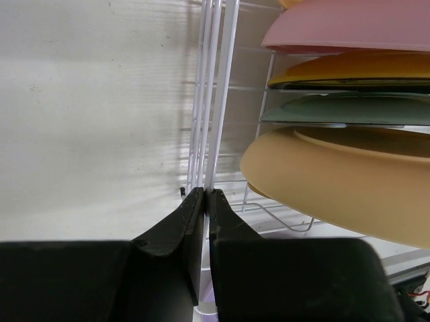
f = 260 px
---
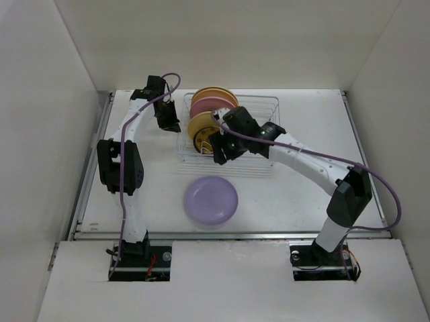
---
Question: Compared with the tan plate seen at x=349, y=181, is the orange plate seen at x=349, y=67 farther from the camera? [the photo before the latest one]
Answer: yes

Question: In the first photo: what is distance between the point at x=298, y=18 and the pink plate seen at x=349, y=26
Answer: 0.028 m

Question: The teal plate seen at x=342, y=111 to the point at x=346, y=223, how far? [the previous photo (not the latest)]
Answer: 0.072 m

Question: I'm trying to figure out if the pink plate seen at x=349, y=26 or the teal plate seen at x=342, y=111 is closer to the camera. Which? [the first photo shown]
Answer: the pink plate

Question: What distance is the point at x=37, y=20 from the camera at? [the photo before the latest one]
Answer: 0.173 m

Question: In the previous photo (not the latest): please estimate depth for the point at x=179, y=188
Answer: 0.274 m

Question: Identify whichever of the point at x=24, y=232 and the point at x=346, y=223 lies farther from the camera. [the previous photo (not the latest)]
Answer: the point at x=24, y=232

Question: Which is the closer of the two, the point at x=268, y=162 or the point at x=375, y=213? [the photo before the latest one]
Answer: the point at x=375, y=213

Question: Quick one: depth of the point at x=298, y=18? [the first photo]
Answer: 0.127 m

